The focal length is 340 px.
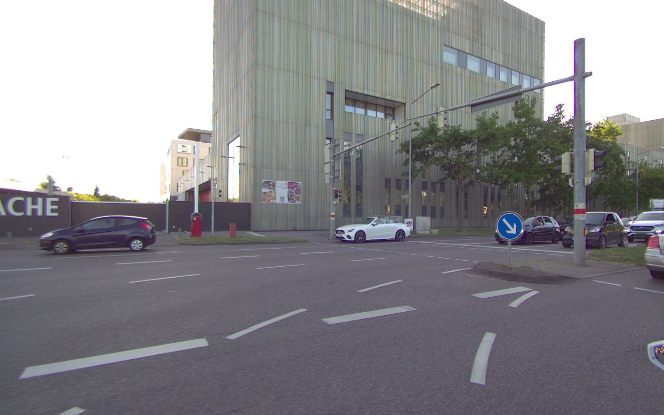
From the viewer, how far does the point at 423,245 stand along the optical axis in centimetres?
1522

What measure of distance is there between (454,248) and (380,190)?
1933 cm

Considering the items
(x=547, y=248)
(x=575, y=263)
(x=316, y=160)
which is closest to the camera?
(x=575, y=263)

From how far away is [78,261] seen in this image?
33.1 ft

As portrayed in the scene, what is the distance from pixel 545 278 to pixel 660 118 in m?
95.9

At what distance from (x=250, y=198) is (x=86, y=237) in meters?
13.9

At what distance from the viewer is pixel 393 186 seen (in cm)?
3366

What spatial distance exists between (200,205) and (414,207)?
67.8 feet

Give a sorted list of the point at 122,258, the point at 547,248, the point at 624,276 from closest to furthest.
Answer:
the point at 624,276 → the point at 122,258 → the point at 547,248

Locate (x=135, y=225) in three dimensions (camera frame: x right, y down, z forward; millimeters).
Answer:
(-8151, 608, 13952)

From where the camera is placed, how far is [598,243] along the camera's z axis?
14111 millimetres

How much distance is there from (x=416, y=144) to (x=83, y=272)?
922 inches

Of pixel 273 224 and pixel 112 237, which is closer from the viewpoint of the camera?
pixel 112 237

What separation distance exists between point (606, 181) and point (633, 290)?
4004 cm

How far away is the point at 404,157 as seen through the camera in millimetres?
31443

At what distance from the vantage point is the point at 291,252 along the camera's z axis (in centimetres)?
1269

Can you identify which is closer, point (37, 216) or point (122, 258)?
point (122, 258)

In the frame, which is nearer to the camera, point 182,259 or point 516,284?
point 516,284

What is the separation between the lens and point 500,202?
42415 mm

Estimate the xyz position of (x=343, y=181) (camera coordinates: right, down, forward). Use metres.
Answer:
(0.82, -2.45, 30.87)

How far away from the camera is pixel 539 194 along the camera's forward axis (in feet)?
137

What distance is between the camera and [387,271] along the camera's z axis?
8.19 meters

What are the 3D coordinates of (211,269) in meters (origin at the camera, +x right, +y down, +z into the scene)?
(-3.08, 1.43, 8.56)
